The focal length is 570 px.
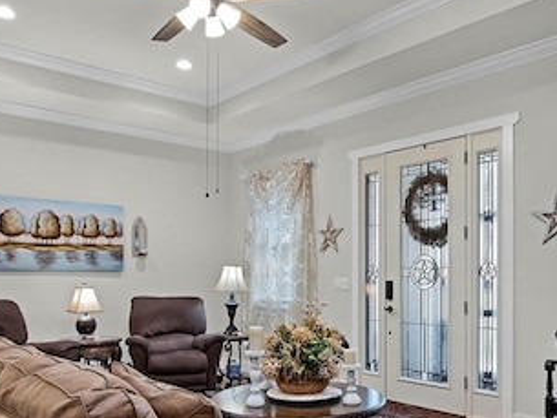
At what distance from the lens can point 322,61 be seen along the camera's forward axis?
5242mm

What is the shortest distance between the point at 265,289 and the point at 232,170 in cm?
175

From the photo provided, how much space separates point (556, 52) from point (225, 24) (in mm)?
2507

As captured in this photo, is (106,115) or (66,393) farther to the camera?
(106,115)

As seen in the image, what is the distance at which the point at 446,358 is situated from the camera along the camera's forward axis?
4.94 metres

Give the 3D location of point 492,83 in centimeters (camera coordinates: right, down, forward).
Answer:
(180, -104, 483)

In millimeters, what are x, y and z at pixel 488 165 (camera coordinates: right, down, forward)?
(1802, -367, 4832)

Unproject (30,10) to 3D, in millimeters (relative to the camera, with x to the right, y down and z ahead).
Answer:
(-1843, -1465, 4689)

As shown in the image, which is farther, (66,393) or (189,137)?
(189,137)

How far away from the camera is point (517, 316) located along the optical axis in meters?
4.39

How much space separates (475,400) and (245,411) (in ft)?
8.23

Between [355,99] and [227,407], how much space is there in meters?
3.68

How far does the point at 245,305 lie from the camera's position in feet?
24.2

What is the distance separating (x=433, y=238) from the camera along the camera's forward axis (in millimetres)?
5159

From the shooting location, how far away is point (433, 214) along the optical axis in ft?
17.1

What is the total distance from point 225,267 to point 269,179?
1.21 metres

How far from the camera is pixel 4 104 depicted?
245 inches

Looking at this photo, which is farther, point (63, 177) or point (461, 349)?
point (63, 177)

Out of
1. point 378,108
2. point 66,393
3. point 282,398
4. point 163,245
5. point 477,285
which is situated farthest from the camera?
point 163,245

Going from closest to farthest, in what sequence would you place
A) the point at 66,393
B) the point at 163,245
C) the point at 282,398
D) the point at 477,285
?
the point at 66,393 → the point at 282,398 → the point at 477,285 → the point at 163,245

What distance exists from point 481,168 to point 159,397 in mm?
3795

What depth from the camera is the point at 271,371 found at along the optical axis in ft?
11.0

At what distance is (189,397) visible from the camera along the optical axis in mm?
1939
